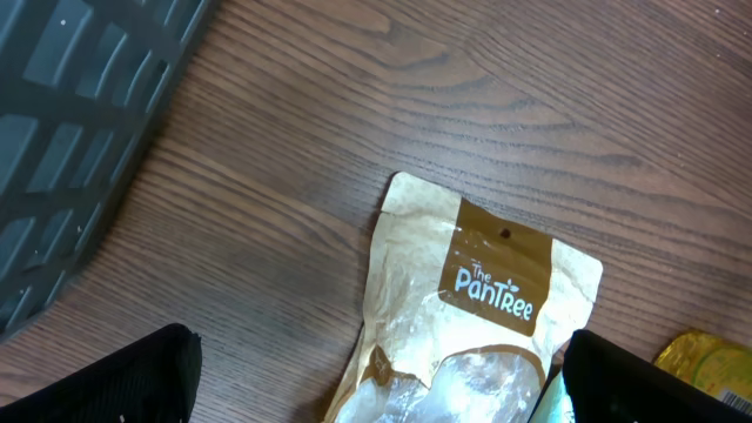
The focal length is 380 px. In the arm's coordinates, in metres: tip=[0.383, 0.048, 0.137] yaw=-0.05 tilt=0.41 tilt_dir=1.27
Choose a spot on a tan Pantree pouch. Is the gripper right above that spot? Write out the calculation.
Tan Pantree pouch: at (471, 307)
Where the gripper would land: (350, 253)
Offset right in the picture ~ 0.066 m
Offset up in the picture ~ -0.025 m
Picture right, in the arm's axes = (cos(yaw), sin(yaw)) = (cos(-0.05), sin(-0.05)) = (0.999, -0.050)
Picture up, in the arm's axes = (-sin(yaw), cos(yaw)) = (0.050, 0.999)
Move = offset right * picture right + offset up * picture up = 0.066 * (0.999, -0.050) + (-0.025) * (0.050, 0.999) = (0.065, -0.028) m
Goal = tip + move = (0.383, 0.048) + (0.065, -0.028) = (0.448, 0.020) m
Length of the move = sqrt(0.065**2 + (-0.028)**2) = 0.071 m
Lined up (within 0.02 m)? 0.071 >= 0.02, so no
